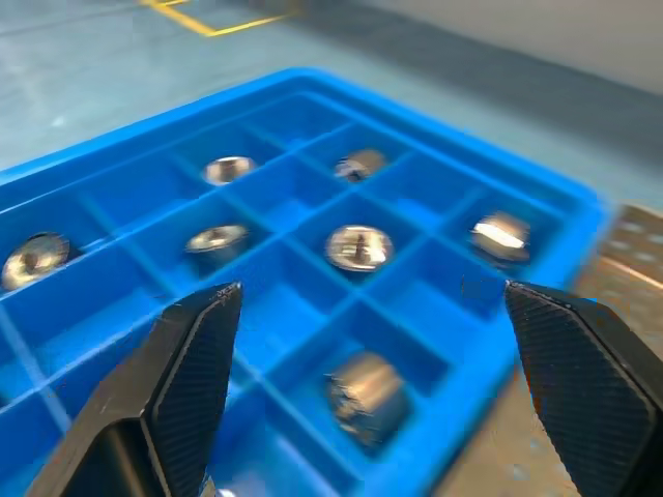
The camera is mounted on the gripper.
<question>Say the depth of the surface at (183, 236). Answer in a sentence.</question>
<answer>The camera is 22.1 centimetres from the surface at (183, 236).</answer>
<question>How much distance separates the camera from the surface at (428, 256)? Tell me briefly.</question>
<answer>Somewhere near 21.8 centimetres.</answer>
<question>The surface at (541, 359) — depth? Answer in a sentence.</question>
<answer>The surface at (541, 359) sits about 8.6 centimetres away.</answer>
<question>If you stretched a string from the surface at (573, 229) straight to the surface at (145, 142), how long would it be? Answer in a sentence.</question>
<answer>I'd say 23.1 centimetres.</answer>
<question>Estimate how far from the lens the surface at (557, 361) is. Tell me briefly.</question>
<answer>8.0 centimetres from the camera.</answer>
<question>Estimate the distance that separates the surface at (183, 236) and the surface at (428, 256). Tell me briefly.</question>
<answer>Looks like 13.2 centimetres.</answer>
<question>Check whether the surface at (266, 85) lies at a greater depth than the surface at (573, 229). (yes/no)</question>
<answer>yes</answer>
